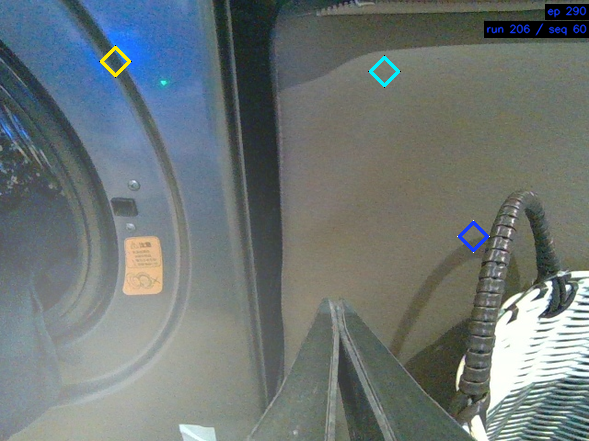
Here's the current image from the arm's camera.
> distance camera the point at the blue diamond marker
28.7 centimeters
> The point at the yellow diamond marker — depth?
22.4 centimeters
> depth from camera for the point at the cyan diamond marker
23.3 centimeters
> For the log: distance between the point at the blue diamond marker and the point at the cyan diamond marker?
14.6 centimeters
